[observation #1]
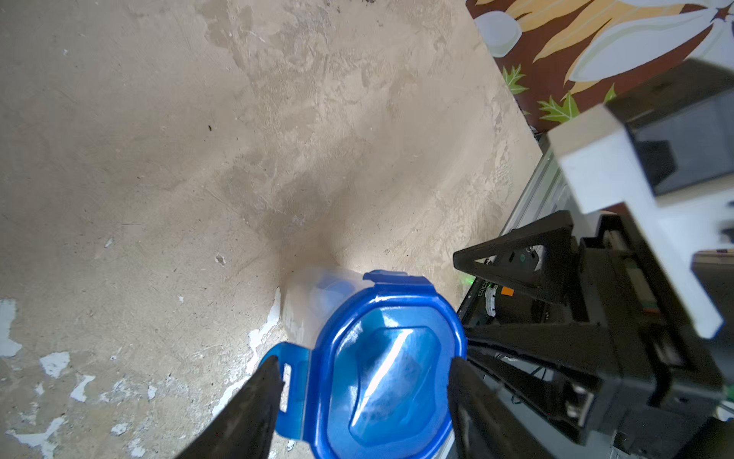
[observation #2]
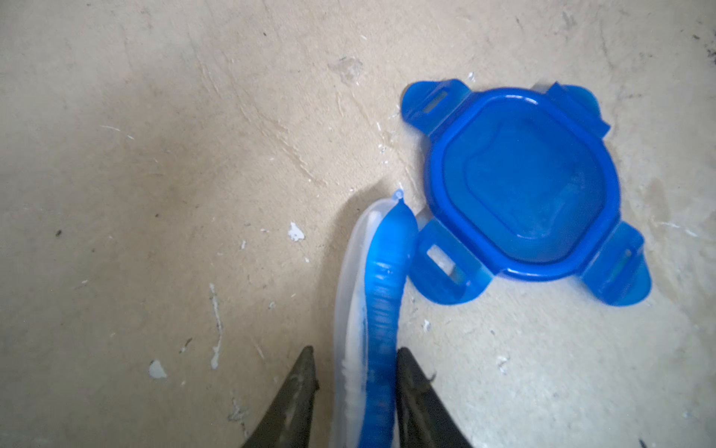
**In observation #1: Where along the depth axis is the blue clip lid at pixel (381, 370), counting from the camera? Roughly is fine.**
0.12 m

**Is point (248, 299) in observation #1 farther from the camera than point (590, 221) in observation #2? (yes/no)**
Yes

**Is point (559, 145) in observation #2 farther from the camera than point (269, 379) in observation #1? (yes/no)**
Yes

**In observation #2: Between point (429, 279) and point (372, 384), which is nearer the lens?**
Point (372, 384)

